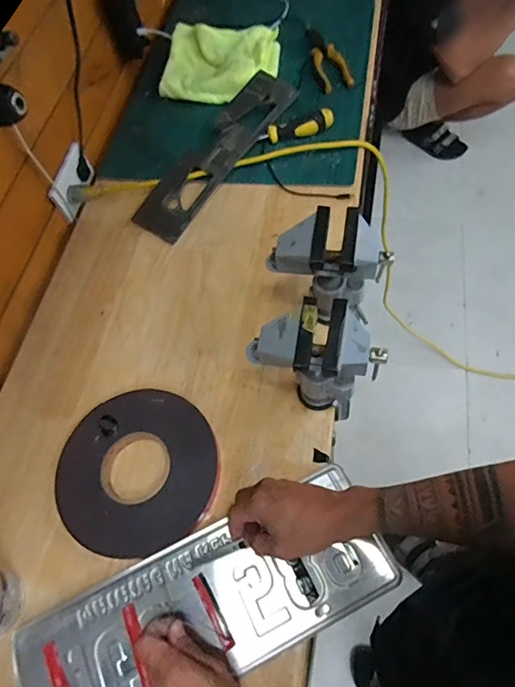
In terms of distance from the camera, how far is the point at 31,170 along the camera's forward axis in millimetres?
715

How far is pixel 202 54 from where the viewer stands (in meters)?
0.894

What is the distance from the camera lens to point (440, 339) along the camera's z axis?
146.5 centimetres

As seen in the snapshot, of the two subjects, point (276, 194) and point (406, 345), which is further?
point (406, 345)

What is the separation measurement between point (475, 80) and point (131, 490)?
1.601m

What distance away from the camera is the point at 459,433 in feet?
4.321

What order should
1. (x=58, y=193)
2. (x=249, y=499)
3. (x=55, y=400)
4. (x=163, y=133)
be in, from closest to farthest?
(x=249, y=499), (x=55, y=400), (x=58, y=193), (x=163, y=133)

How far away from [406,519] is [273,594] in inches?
7.20

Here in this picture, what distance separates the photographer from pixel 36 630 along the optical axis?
18.52 inches

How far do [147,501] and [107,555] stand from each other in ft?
0.223

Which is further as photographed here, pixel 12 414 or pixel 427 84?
pixel 427 84

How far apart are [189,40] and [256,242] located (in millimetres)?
485

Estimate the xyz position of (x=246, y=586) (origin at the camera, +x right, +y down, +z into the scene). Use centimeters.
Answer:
(-1.2, 25.2, 47.8)

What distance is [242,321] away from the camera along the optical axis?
63.7 cm

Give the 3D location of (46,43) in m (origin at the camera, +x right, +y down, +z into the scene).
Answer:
(-0.330, -0.470, 0.722)

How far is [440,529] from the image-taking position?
1.217 feet

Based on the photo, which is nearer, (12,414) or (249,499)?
(249,499)

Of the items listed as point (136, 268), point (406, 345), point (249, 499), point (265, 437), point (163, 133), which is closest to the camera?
point (249, 499)

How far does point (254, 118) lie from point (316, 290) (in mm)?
396

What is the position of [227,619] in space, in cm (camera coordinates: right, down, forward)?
(-3.0, 27.9, 46.5)

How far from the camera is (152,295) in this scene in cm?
66.2

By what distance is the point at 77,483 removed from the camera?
53.9 centimetres

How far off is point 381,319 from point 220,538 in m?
1.034
